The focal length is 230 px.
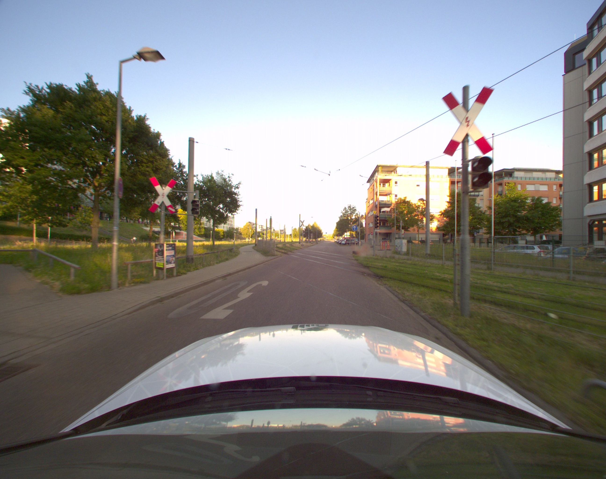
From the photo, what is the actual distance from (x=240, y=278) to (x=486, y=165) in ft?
26.0

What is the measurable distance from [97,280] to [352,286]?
7626 millimetres

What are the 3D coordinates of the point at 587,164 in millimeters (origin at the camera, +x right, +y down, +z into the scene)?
(28354, -7363, 22911)

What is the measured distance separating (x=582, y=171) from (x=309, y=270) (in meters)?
35.1

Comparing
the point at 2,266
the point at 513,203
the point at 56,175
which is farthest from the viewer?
the point at 513,203

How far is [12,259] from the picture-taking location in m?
9.57

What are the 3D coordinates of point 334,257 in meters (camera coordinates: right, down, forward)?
(2.19, 1.54, 18.32)

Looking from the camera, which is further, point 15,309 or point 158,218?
point 158,218

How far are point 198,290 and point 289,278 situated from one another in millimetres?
3203

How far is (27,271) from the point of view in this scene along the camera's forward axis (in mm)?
7999

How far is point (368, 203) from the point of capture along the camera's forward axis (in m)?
60.3

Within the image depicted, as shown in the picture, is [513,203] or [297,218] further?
[297,218]

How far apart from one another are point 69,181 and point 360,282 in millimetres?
18559

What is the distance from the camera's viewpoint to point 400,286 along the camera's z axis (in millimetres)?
6816

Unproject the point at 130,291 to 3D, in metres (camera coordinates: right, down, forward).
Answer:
(-4.87, 1.44, 6.25)

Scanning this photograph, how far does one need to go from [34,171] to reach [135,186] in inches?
175

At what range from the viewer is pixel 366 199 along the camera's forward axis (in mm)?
64535

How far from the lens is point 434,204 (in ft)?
160

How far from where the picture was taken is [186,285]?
7121mm

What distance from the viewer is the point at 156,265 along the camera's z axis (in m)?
10.4

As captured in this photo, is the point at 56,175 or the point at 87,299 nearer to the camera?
the point at 87,299

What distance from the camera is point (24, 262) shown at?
9187 millimetres

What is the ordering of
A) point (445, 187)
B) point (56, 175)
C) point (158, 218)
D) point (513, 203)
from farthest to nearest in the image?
1. point (445, 187)
2. point (513, 203)
3. point (158, 218)
4. point (56, 175)
